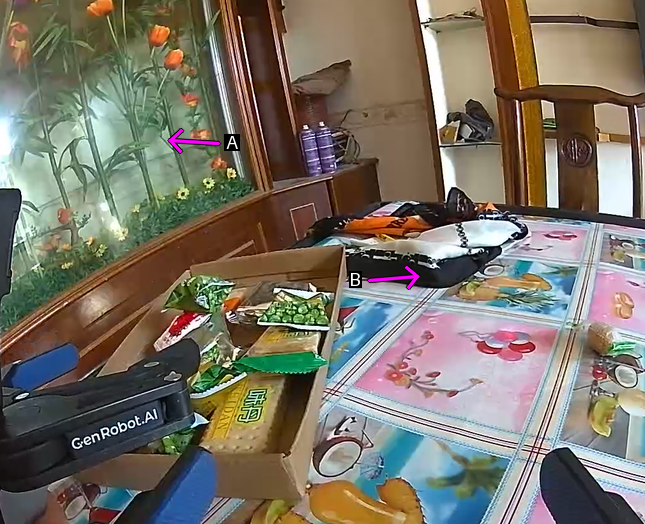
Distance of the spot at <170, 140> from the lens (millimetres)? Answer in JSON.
{"answer_mm": 1268}

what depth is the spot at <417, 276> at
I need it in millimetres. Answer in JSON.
{"answer_mm": 409}

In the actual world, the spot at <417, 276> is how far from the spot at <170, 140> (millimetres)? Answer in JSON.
{"answer_mm": 1161}

